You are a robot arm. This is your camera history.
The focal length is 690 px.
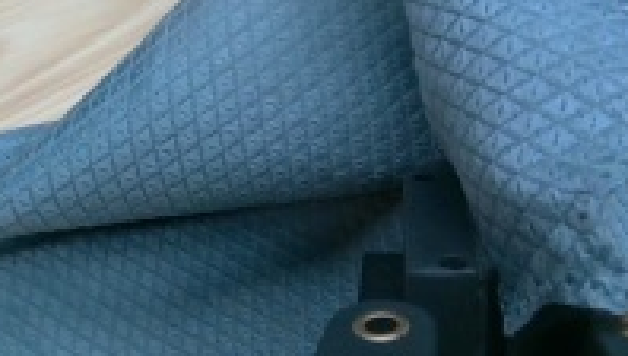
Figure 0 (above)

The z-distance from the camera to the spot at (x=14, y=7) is 196 mm.
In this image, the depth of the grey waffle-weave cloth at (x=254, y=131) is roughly 131 mm.
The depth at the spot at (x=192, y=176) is 121 mm.
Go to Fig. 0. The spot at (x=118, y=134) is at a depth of 115 mm.
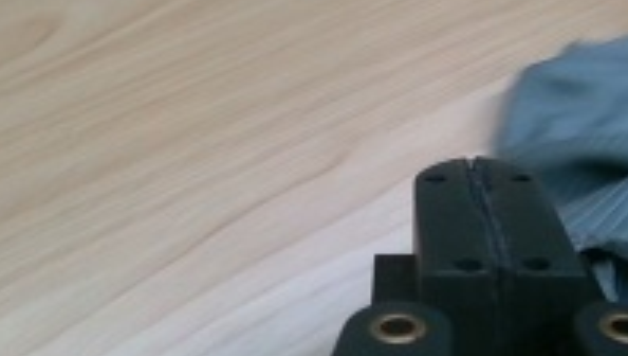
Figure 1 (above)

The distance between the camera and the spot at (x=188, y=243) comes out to 181 mm.
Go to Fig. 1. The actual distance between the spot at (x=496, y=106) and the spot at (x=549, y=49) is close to 35 mm.
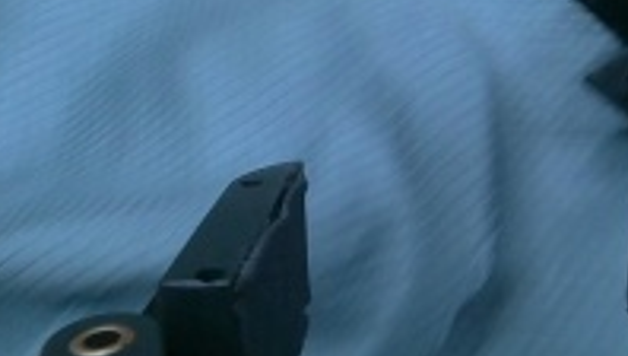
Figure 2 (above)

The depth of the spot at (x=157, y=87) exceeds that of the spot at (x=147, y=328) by 87 mm.
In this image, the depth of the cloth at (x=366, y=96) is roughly 140 mm.
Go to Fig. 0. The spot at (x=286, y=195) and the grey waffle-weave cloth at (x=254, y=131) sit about 15 mm from each other.
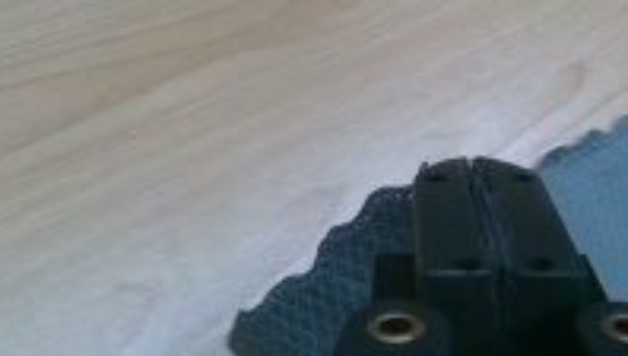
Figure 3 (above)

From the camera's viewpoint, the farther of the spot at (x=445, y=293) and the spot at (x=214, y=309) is the spot at (x=214, y=309).
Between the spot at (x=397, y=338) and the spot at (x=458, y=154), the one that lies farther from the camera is the spot at (x=458, y=154).
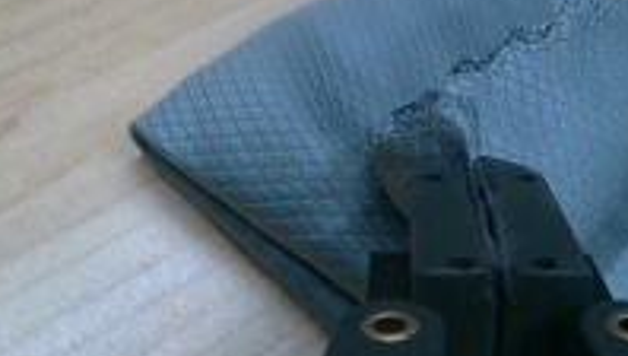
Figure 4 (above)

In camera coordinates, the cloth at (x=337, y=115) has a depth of 139 mm.
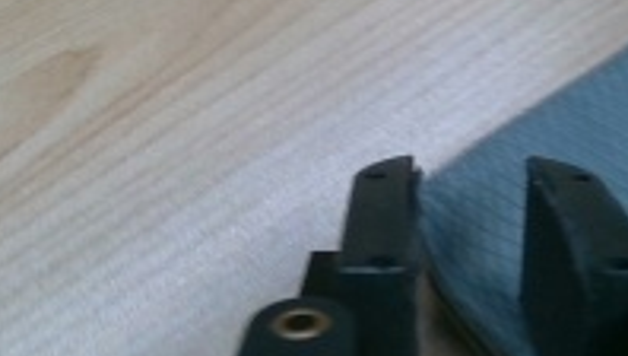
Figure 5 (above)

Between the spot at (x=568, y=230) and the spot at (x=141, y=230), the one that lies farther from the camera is the spot at (x=141, y=230).
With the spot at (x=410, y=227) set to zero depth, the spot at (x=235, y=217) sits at 48 mm.
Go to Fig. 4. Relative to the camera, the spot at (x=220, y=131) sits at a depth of 135 mm.
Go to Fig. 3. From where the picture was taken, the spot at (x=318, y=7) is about 205 mm away.
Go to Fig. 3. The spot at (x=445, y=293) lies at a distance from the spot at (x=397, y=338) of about 11 mm.
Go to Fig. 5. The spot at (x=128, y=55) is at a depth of 147 mm.
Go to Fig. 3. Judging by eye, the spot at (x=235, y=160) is 179 mm from the camera.
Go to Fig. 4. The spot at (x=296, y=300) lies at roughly 125 mm from the camera.
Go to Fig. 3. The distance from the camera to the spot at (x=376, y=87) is 191 mm.
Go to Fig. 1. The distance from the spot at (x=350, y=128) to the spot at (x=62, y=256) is 84 mm.
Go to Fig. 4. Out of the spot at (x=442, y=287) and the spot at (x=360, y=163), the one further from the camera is the spot at (x=360, y=163).
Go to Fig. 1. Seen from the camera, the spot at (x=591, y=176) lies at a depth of 174 mm.
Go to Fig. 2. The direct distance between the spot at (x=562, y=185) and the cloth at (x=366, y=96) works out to 44 mm.
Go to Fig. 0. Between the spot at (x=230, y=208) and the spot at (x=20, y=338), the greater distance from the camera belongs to the spot at (x=230, y=208).
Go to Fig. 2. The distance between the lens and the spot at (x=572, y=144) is 137 mm.
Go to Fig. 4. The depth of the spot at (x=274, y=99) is 135 mm.
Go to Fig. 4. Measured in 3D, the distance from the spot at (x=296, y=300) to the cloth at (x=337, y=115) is 38 mm.
